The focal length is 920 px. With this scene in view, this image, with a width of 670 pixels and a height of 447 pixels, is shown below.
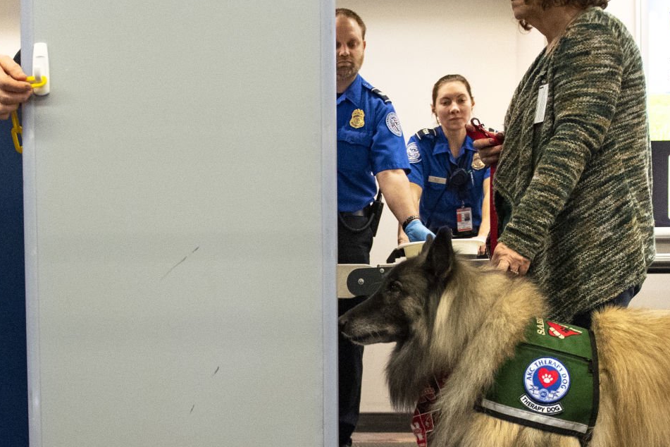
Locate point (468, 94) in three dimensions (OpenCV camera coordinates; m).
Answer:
(0.68, -0.66, 4.82)

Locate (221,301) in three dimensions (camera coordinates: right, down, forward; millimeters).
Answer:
(-254, 174, 2049)

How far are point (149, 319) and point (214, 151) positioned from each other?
0.40 meters

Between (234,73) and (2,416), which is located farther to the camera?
(2,416)

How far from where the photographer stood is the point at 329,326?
6.75 feet

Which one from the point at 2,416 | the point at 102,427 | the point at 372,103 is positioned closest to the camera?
the point at 102,427

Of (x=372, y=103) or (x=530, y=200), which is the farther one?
(x=372, y=103)

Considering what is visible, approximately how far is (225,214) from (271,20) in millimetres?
441

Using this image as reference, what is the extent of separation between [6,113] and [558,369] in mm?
1377

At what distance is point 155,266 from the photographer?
2.05 meters

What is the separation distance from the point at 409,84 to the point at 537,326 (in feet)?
12.2

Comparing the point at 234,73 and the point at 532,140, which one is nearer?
the point at 234,73

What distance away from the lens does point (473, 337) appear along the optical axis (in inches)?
87.1

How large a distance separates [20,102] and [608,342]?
1486 millimetres

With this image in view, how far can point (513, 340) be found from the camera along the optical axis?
219 cm

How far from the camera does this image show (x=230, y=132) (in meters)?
2.06

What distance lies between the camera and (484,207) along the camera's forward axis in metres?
4.64

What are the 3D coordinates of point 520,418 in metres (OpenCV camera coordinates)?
(0.43, 0.45, 2.12)

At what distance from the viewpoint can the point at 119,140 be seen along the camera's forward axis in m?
2.05

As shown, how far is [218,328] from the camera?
205cm

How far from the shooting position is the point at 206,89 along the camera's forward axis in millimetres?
2060

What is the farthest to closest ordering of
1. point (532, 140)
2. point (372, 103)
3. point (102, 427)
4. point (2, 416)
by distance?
point (372, 103)
point (2, 416)
point (532, 140)
point (102, 427)

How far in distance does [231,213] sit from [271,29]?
0.42 metres
